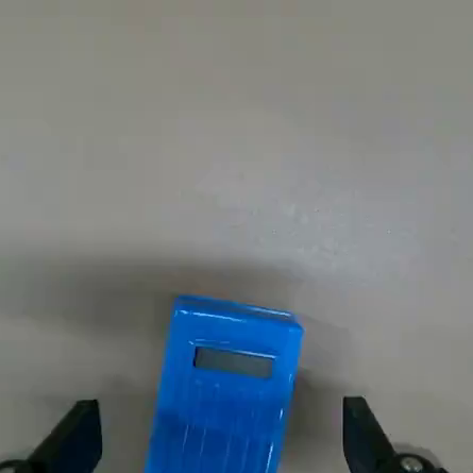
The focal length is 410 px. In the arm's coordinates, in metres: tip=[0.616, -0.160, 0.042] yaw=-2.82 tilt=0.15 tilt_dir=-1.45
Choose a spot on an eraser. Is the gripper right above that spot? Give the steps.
Eraser: at (223, 400)
Spot straight below the gripper: (225, 398)
Offset right in the picture ≈ 0.000 m
Offset up in the picture ≈ -0.001 m
Picture right, in the arm's axes = (cos(yaw), sin(yaw)) = (cos(-2.82), sin(-2.82)) = (-0.949, -0.316)
Picture up, in the arm's axes = (-sin(yaw), cos(yaw)) = (0.316, -0.949)
Move = offset right * picture right + offset up * picture up = 0.000 * (-0.949, -0.316) + (-0.001) * (0.316, -0.949) = (0.000, 0.001) m
New position = tip + move = (0.616, -0.160) + (0.000, 0.001) = (0.616, -0.159) m
Length of the move = sqrt(0.000^2 + 0.001^2) = 0.001 m
Lined up (within 0.02 m)? 0.001 < 0.02, so yes
